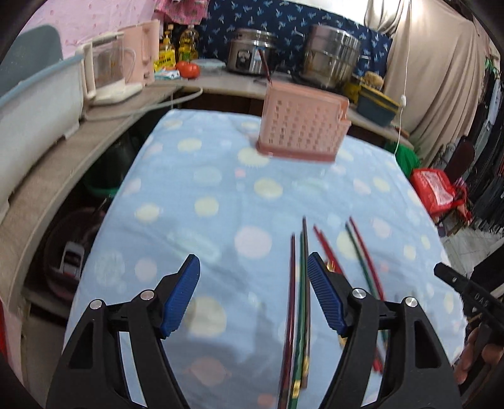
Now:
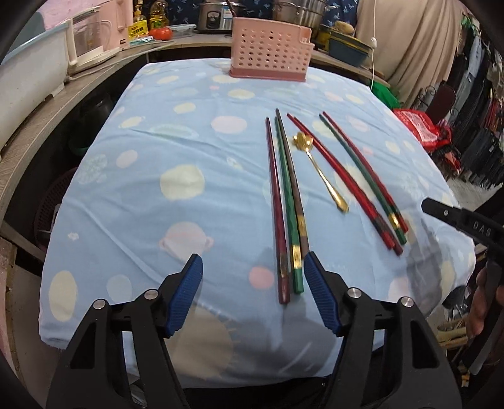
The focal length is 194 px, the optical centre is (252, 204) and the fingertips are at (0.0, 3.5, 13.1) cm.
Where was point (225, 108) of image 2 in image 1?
[250, 214]
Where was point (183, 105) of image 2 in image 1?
[205, 201]
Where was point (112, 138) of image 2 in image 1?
[129, 232]
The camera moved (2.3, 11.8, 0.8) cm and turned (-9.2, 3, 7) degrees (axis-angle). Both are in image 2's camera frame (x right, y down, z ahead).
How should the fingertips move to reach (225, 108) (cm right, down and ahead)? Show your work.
Same point in image 1: (250, 214)
Lens distortion: too large to triangulate
Depth ~ 27.0 cm
Right of the camera ~ -4.2 cm
Down from the camera ~ -14.6 cm
From the fingertips = (right, down, depth) - fingertips = (-4.2, -14.6, 27.0) - (0.0, 3.5, 13.1) = (-4.2, -18.1, 13.9) cm
If I closed now, would that point be between the fingertips? no
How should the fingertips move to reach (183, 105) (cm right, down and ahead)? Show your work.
Same point in image 1: (205, 201)
Lens distortion: too large to triangulate
Depth ~ 27.0 cm
Right of the camera ~ -11.0 cm
Down from the camera ~ -15.9 cm
From the fingertips = (right, down, depth) - fingertips = (-11.0, -15.9, 27.0) - (0.0, 3.5, 13.1) = (-11.0, -19.4, 13.9) cm
If I closed now, would that point be between the fingertips? no
